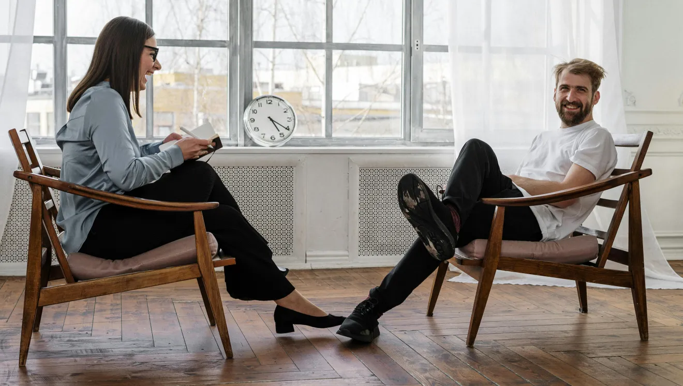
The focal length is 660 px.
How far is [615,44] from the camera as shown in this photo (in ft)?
12.6

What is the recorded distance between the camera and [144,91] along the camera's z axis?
3.88 m

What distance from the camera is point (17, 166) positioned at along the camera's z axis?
3.49m

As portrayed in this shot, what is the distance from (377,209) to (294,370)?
2001 mm

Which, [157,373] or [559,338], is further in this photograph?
[559,338]

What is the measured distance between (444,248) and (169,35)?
2471 mm

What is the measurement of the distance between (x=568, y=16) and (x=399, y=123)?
118 centimetres

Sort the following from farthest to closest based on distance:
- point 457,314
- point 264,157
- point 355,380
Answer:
point 264,157
point 457,314
point 355,380

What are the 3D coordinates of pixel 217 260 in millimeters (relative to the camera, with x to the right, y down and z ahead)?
(-397, 214, 2104)

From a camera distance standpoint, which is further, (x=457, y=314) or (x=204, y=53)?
(x=204, y=53)

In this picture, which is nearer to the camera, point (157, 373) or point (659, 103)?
point (157, 373)

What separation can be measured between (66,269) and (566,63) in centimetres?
210

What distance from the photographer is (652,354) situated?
2.22 metres

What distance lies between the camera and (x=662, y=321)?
270 centimetres

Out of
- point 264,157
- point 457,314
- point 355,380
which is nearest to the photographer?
point 355,380

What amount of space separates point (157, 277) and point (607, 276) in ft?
5.13

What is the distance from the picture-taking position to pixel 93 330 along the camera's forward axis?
2473 mm

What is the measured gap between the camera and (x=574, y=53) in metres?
3.83

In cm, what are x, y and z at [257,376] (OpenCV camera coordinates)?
(-25, 55, 197)

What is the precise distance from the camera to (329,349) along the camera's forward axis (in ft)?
7.41

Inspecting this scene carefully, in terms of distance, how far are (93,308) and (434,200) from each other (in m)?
1.59

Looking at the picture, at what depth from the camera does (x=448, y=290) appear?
3.30 m

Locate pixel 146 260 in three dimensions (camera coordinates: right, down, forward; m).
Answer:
(-0.62, 0.21, 2.09)
